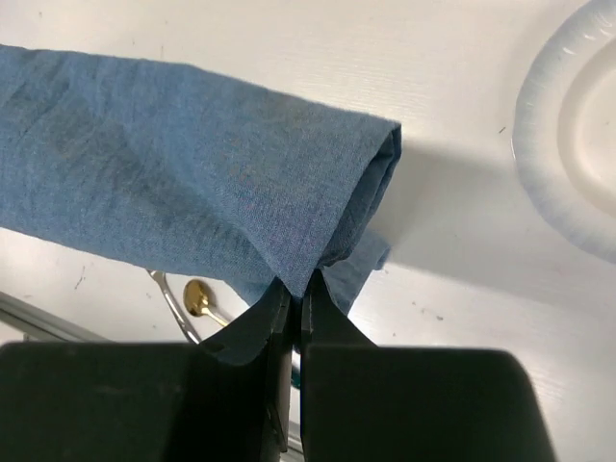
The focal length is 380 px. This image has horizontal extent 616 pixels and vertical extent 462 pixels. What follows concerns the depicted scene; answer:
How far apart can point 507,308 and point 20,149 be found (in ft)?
1.177

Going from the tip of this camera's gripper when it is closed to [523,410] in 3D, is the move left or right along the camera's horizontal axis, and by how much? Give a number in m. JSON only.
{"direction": "right", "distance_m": 0.023}

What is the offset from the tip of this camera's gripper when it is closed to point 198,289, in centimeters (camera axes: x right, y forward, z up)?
(-13.4, 29.7, -5.3)

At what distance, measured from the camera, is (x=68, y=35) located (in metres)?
0.482

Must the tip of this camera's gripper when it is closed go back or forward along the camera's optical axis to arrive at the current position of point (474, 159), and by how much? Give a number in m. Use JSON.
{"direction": "forward", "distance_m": 0.177}

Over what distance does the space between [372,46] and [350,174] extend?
0.270 m

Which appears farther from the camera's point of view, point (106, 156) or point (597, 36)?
point (597, 36)

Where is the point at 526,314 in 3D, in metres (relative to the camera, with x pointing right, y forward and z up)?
(0.182, 0.325, -0.075)

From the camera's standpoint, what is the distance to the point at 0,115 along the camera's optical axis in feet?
0.590

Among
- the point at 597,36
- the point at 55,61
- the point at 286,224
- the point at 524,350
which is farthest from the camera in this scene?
the point at 524,350

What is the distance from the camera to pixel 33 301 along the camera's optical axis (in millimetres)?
566

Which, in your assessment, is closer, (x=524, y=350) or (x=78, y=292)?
(x=524, y=350)

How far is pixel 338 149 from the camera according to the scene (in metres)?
0.131

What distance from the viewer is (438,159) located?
336 millimetres

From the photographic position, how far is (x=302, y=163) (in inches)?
5.14

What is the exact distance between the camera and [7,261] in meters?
0.578

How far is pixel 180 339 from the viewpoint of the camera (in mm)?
467

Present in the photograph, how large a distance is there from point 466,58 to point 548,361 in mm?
270

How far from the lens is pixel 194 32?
41.2cm

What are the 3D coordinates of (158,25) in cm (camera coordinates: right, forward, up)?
(-18.2, 43.0, 23.3)

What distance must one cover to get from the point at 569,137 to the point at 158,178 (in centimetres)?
31.0

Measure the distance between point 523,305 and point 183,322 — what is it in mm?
373

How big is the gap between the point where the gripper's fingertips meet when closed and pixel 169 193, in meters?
0.063

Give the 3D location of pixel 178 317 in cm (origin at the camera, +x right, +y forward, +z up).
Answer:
(-17.0, 46.4, -11.0)

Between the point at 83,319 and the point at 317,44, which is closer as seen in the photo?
the point at 317,44

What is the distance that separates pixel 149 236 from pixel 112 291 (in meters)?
0.420

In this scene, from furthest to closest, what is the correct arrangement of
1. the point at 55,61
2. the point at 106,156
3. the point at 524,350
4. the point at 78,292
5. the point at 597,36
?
the point at 78,292, the point at 524,350, the point at 597,36, the point at 55,61, the point at 106,156
